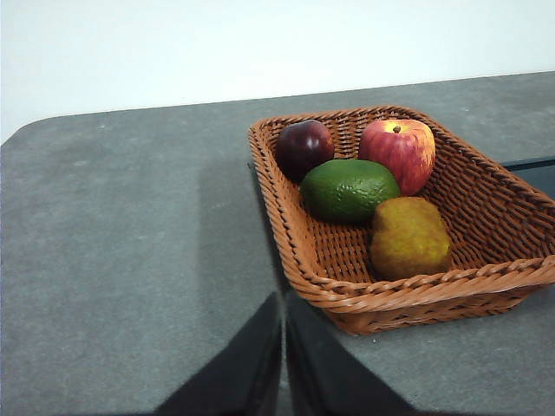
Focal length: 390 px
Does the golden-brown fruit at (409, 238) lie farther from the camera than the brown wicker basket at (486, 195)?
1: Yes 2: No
2
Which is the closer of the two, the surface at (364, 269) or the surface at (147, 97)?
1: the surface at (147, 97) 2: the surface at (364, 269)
2
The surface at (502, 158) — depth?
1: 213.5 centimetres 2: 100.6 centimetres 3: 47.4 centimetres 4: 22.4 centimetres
3
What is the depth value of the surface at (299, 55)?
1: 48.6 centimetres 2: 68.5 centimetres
2
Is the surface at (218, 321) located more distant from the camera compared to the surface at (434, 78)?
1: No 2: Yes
1
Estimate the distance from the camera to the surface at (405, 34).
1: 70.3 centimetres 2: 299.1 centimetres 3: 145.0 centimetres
1
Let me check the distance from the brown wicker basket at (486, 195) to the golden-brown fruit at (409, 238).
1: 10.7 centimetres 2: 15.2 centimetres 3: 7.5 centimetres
1
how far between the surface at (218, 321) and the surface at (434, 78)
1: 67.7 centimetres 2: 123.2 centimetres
1
